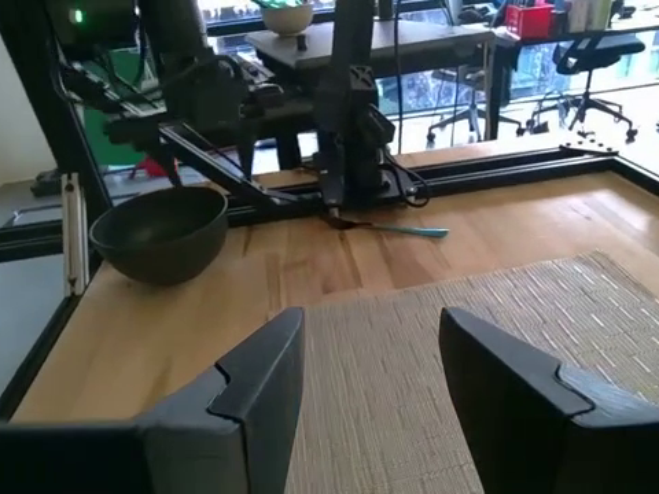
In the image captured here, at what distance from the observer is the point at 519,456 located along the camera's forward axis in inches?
2.70

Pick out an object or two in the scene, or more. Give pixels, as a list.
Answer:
- dark round bowl (158, 235)

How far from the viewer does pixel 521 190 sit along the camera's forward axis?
62.0cm

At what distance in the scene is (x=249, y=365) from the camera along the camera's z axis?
0.073m

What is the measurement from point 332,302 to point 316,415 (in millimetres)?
136

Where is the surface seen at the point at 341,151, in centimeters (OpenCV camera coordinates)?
(1.7, -13.3, 61.8)

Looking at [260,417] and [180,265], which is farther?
[180,265]

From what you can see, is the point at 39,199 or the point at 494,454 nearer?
the point at 494,454

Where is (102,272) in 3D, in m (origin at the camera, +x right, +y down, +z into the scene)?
(-0.281, 0.031, 0.551)

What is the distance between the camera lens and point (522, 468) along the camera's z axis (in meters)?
0.068

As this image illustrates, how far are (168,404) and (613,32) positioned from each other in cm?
265.1

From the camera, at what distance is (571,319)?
1.286ft

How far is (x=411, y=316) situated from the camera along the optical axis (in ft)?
1.379

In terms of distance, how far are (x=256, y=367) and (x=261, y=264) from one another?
460 mm

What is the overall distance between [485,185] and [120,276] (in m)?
0.501

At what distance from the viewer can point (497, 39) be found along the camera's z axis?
2.142 meters

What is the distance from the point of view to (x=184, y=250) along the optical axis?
468 millimetres

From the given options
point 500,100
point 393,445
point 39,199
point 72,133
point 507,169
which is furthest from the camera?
point 39,199
